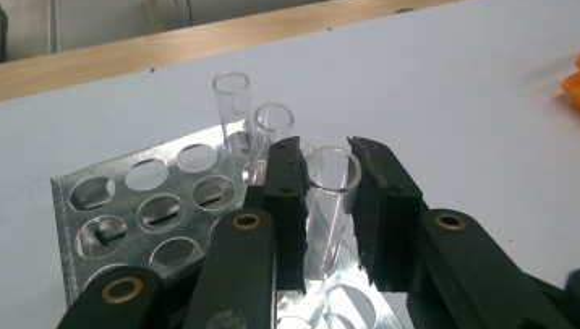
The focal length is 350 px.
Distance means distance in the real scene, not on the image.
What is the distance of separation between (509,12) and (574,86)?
0.189m

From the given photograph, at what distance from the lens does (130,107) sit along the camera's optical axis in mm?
298

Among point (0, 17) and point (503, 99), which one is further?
point (0, 17)

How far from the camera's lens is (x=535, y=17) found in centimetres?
44.5

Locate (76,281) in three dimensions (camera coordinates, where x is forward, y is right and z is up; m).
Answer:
(0.127, -0.077, -0.042)

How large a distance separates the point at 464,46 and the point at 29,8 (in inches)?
85.94

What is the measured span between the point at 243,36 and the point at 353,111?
7.54 inches

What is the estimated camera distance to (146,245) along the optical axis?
0.451ft

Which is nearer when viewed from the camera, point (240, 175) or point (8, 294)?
point (240, 175)

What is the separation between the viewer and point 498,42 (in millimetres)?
399

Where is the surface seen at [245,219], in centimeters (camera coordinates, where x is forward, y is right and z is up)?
(7.5, -1.0, -1.2)

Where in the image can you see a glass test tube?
(331, 203)

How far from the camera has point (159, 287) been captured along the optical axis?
0.199 feet

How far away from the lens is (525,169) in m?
0.274

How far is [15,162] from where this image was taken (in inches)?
9.96

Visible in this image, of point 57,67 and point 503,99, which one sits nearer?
point 503,99

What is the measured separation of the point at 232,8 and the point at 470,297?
197.0 centimetres

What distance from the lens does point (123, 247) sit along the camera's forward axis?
0.447ft
